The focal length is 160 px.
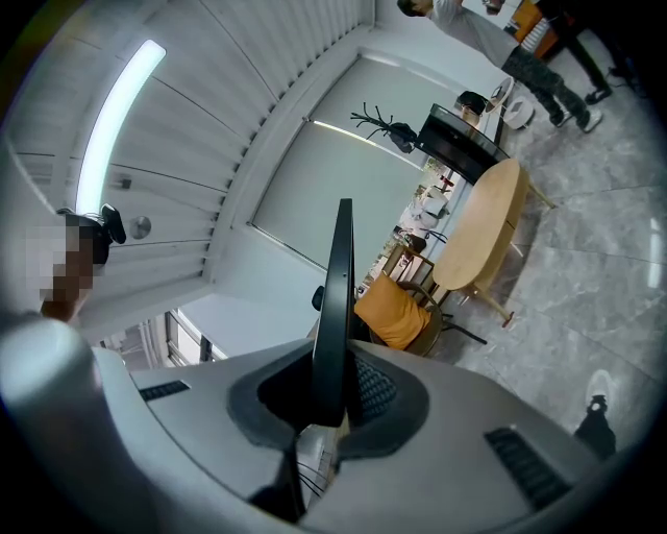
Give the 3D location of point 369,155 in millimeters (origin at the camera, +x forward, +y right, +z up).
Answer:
(1755, 450, 1369)

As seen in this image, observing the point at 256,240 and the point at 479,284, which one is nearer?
the point at 479,284

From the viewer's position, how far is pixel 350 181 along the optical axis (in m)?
1.85

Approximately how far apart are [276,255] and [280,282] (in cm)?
35.4

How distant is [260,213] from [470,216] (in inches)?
94.90

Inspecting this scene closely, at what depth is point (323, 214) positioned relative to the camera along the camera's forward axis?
1.97 metres

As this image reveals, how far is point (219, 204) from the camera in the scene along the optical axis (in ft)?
5.93

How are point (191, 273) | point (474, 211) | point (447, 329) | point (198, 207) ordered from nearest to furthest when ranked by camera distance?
point (447, 329) < point (474, 211) < point (198, 207) < point (191, 273)

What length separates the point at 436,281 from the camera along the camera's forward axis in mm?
977

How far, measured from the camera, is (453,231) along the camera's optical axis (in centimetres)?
102.8

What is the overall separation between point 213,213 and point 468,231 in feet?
9.01

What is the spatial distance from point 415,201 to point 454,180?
606 mm

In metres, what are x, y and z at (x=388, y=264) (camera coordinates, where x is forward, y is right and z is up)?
(1.565, 0.555, -0.009)

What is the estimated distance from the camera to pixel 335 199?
191.5 cm

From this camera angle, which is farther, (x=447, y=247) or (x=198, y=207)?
(x=198, y=207)

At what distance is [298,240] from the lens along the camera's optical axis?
2074mm

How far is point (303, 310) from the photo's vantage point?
1981 millimetres
